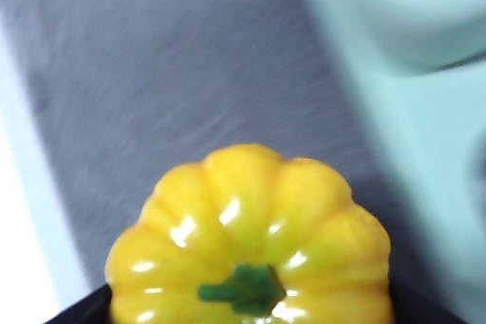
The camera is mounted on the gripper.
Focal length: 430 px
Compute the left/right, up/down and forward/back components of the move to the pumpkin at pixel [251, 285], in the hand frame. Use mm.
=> Left: 1 mm, up: 18 mm and back: 22 mm.
